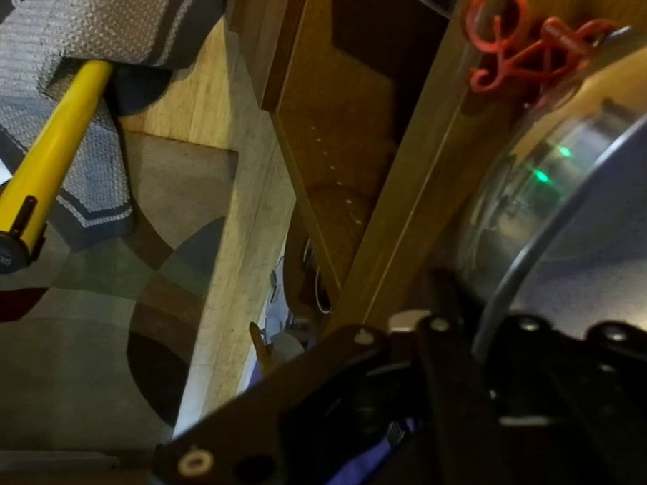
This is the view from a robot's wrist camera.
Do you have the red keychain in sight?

Yep

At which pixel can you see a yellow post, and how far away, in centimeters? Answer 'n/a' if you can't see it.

(46, 158), 87.8 cm

